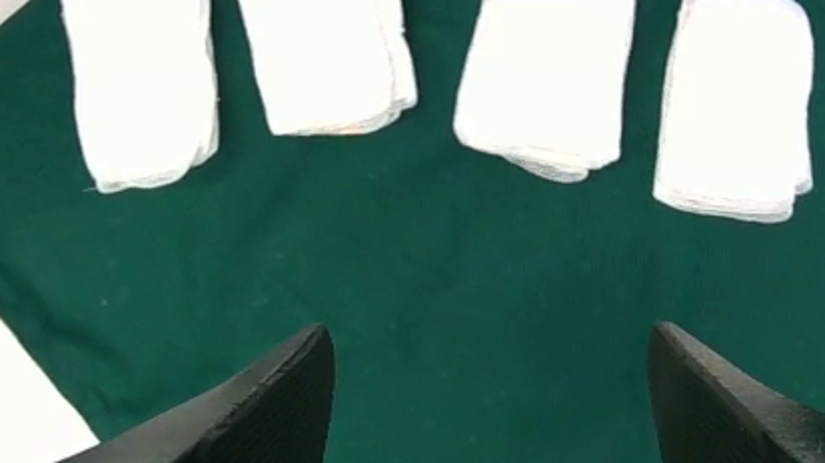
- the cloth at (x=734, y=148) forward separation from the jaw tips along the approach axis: 0.11 meters
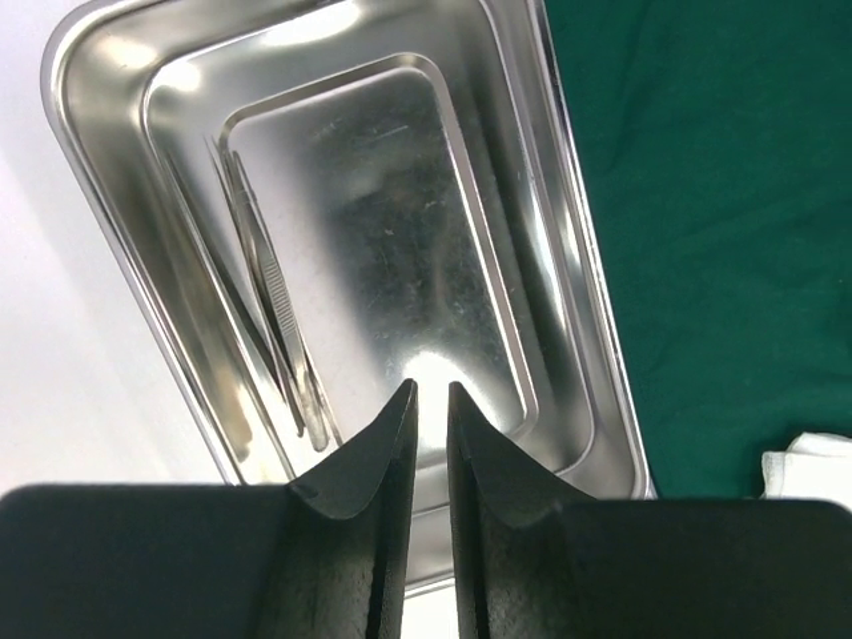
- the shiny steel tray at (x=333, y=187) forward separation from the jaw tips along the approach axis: 0.10 meters
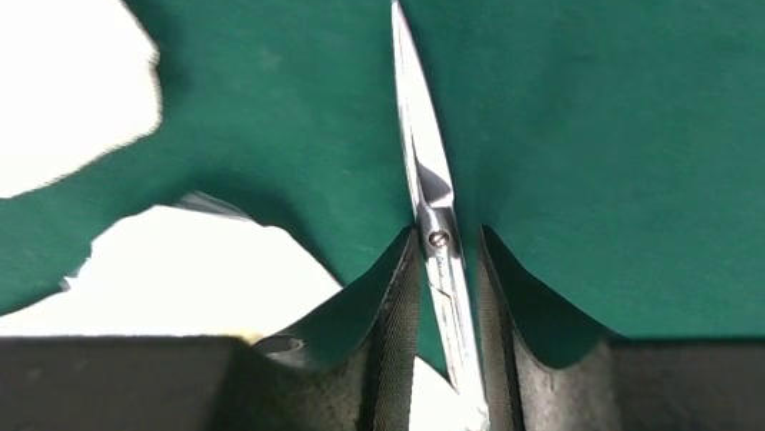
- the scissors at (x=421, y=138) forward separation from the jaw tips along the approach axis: 0.01 meters
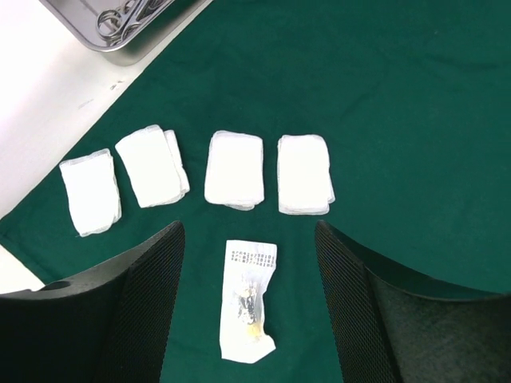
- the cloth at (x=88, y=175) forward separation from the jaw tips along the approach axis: 0.12 meters
